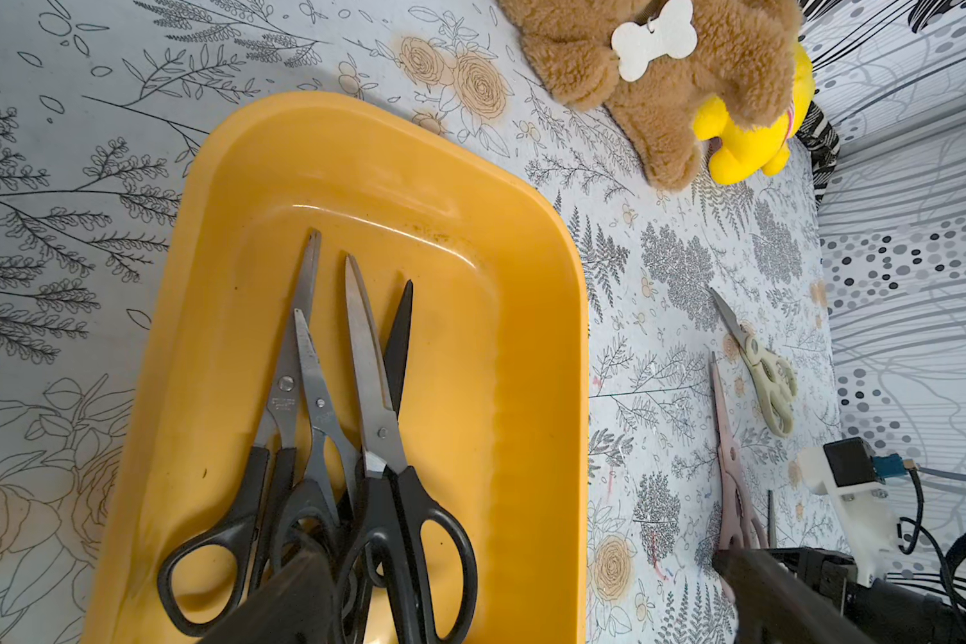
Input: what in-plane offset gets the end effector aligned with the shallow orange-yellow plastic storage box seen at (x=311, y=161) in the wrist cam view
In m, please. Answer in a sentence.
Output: Slide 0.087 m left and 0.064 m up.
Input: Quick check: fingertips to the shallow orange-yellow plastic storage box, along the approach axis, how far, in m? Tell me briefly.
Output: 0.126 m forward.
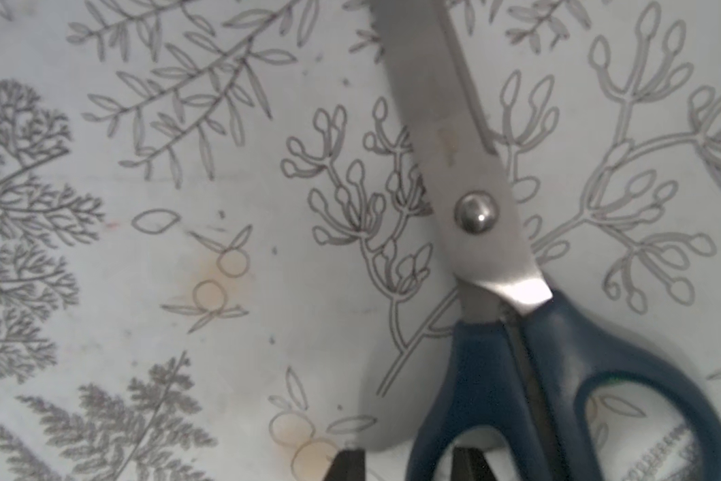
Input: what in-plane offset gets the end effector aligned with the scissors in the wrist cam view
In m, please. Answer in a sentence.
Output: Slide 0.031 m right and 0.026 m up.
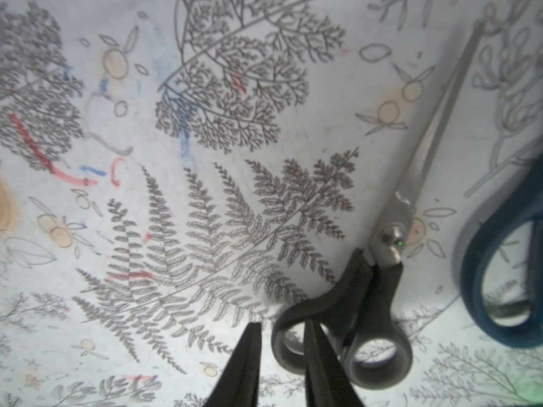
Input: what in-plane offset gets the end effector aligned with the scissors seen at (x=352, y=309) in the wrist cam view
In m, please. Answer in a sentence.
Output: Slide 0.029 m right and 0.008 m up.
